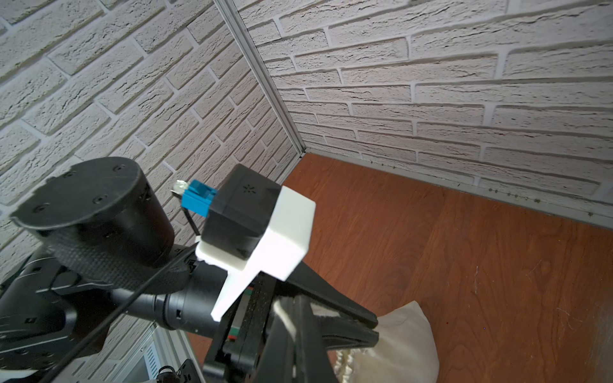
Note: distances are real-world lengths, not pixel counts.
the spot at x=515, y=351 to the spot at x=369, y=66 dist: 0.555 meters
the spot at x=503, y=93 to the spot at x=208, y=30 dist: 0.696 meters
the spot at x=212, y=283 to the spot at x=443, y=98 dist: 0.517 meters
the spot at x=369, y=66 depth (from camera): 0.486 meters
